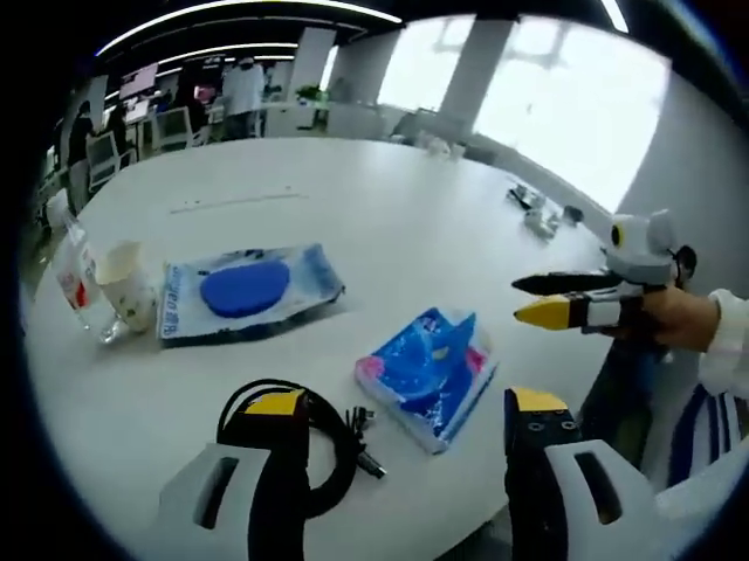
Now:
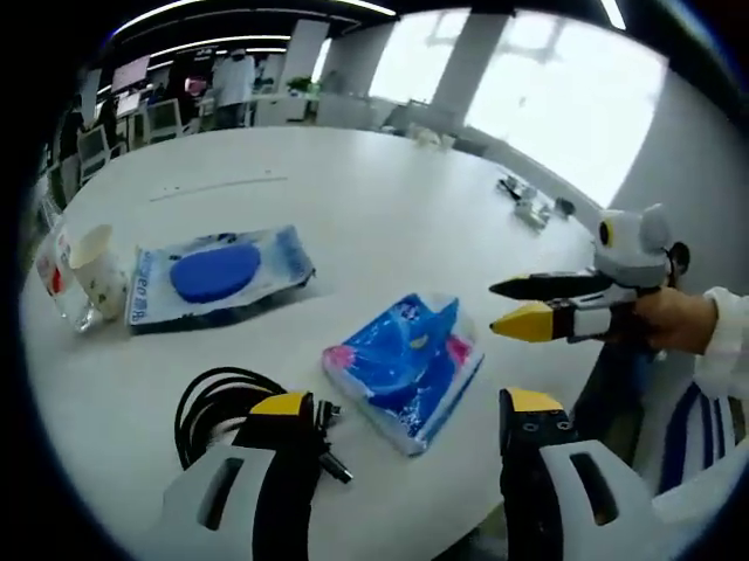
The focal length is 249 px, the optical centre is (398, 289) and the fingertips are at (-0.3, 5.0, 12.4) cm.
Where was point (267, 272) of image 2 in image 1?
[297, 289]
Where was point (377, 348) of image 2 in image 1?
[403, 359]
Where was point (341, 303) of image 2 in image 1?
[369, 318]
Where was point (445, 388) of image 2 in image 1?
[464, 394]
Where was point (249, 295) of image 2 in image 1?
[283, 311]
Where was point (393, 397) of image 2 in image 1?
[418, 402]
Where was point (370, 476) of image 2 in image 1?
[401, 472]
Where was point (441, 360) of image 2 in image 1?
[460, 369]
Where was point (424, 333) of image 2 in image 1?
[445, 345]
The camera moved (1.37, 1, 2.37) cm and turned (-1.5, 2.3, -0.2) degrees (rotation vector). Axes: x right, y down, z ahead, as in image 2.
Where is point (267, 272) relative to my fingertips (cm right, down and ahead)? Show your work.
Same point in image 1: (297, 289)
Lens distortion: too large to triangulate
Estimated depth: about 23.2 cm
Right of the camera: about -13.6 cm
Down from the camera: about -1.7 cm
From the fingertips = (right, down, depth) - fingertips = (-13.6, -1.7, 23.2) - (-0.3, 5.0, 12.4) = (-13.3, -6.7, 10.8) cm
Would the fingertips close on that exact spot? no
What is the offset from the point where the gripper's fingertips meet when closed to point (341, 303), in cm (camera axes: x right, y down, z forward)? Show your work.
Same point in image 1: (369, 318)
Lens distortion: small
Without the rotation = (369, 318) rotated by (1.5, -2.3, 0.2) degrees = (359, 311)
Parallax in x = 359 - 341 = 18 px
Pixels from centre = 359 - 398 = -39 px
Depth = (focal length * move right - pixels from centre * move ahead) / parallax = (249 * 1.37 - (-39) * 2.37) / 18 = (341.13 - (-92.43)) / 18 = 433.56 / 18 = 24.1 cm
Right of the camera: about -5.7 cm
Down from the camera: about 1.4 cm
From the fingertips = (right, down, depth) - fingertips = (-5.7, 1.4, 24.1) - (-0.3, 5.0, 12.4) = (-5.4, -3.6, 11.7) cm
Would the fingertips close on that exact spot? no
